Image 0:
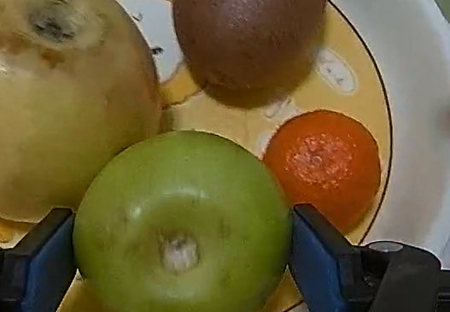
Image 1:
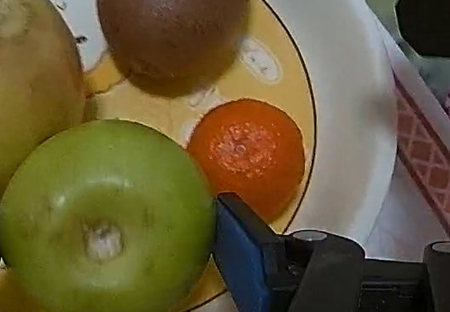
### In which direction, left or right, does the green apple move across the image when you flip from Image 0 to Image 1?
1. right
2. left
2.

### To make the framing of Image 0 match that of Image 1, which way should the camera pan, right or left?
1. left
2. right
2.

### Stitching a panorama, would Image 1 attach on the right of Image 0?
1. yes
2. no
1.

